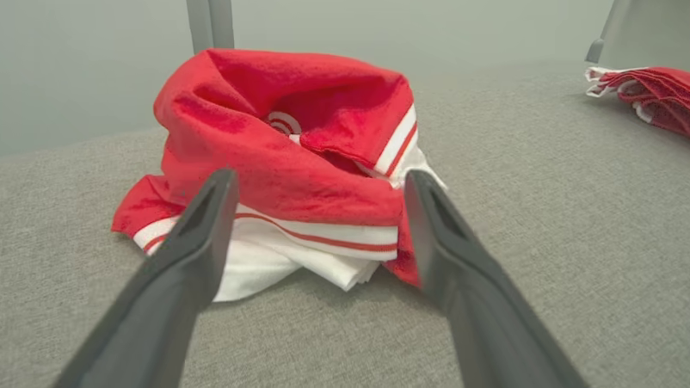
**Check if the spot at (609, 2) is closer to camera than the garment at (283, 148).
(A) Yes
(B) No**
B

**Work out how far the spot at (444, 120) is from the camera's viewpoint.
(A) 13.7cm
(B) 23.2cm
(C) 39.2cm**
C

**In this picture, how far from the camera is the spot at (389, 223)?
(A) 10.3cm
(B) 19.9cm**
B

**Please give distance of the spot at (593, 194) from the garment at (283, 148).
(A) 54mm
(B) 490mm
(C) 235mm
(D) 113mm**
C

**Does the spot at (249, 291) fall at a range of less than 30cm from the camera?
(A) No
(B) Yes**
B

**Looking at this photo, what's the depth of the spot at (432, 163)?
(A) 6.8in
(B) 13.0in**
B

